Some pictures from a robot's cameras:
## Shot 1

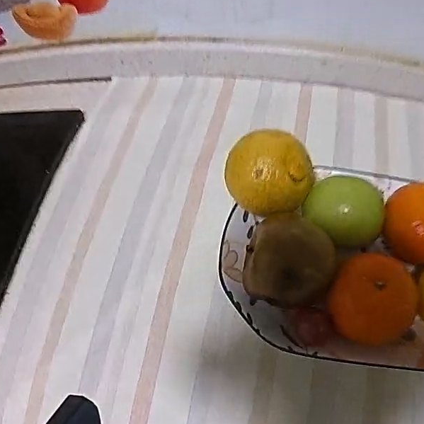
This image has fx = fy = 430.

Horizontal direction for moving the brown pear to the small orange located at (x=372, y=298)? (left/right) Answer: Right.
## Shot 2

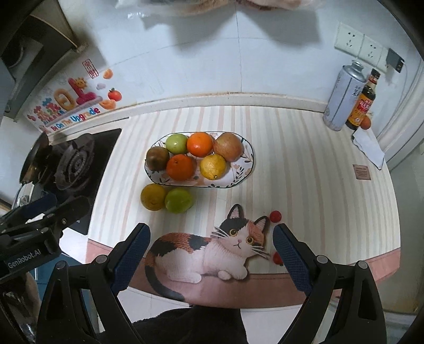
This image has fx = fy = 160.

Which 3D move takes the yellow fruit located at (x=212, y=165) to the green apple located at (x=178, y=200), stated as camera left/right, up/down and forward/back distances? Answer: Left by 70 mm / down by 72 mm / back by 4 mm.
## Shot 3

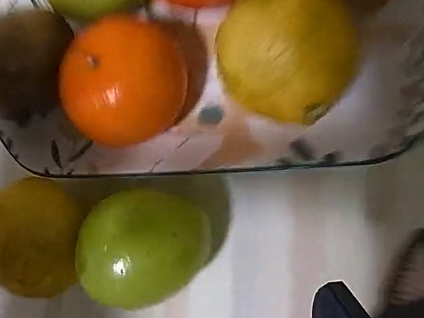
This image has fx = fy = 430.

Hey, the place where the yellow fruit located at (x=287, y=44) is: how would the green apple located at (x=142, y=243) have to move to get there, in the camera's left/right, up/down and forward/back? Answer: Right by 50 mm / up by 72 mm / back by 32 mm.
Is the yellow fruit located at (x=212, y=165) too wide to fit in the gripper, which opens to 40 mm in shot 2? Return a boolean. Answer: True
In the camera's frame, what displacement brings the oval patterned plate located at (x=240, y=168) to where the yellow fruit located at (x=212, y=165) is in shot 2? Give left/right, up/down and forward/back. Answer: Left by 67 mm / up by 4 mm / back by 44 mm.
